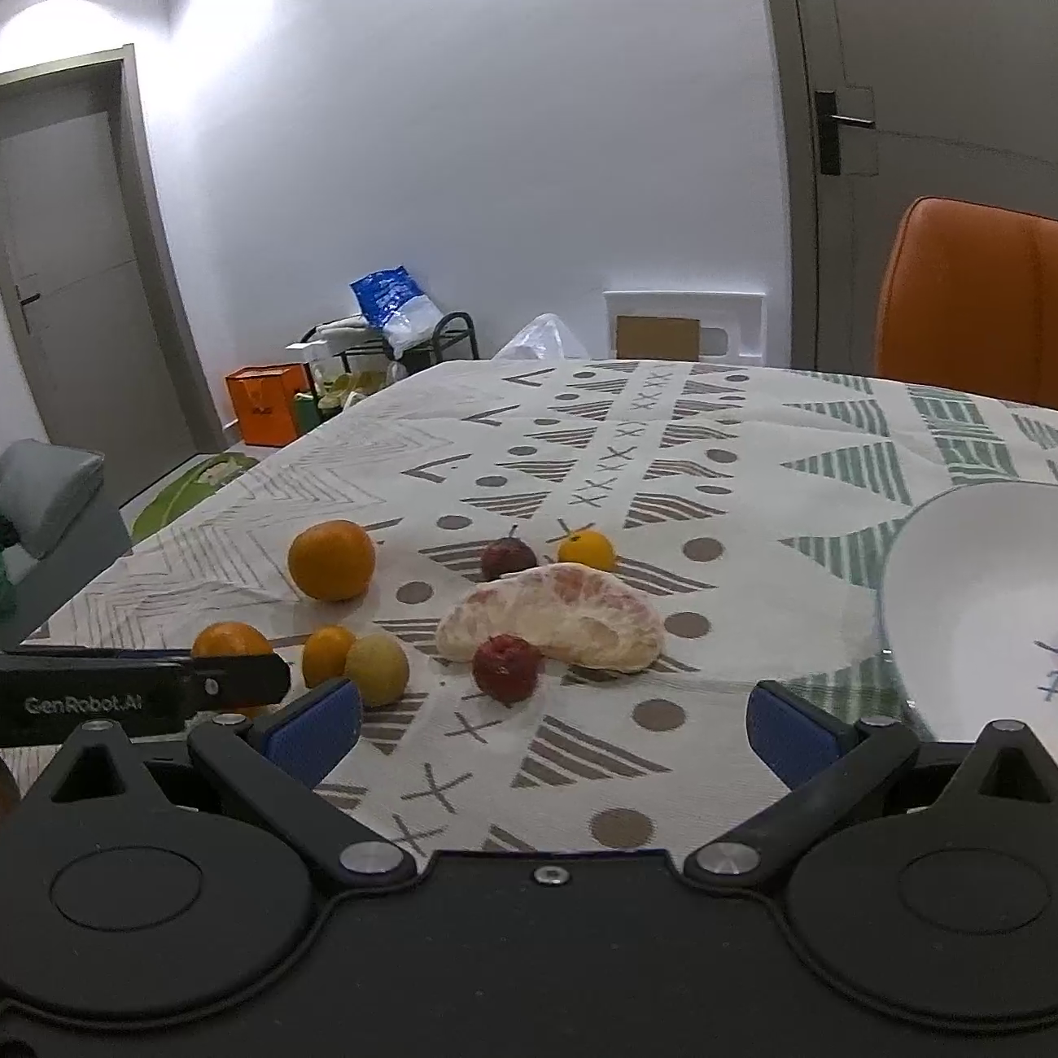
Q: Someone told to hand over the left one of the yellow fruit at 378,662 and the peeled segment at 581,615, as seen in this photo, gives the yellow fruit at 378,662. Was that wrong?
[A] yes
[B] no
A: B
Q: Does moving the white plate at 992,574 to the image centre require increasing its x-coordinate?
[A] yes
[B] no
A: B
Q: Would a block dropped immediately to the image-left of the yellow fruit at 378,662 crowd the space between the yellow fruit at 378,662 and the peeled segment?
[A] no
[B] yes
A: A
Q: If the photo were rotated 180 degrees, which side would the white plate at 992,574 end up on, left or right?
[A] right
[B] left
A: B
